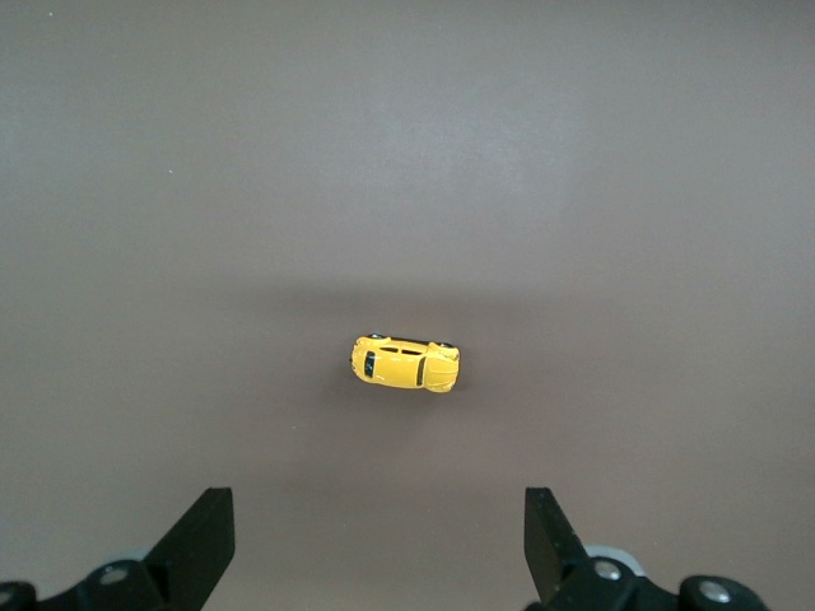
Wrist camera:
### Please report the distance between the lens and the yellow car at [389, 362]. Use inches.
Approximately 18.4 in

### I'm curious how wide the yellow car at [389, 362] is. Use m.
Approximately 0.048 m

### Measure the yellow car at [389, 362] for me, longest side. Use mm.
Approximately 103 mm

